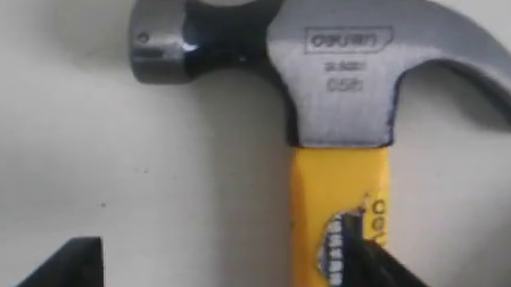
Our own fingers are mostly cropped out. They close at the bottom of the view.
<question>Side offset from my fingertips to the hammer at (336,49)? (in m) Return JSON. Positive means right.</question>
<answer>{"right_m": 0.024}</answer>
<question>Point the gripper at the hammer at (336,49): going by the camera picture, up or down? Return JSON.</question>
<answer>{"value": "up"}</answer>
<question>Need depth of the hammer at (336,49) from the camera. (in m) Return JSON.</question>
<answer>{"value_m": 0.126}</answer>
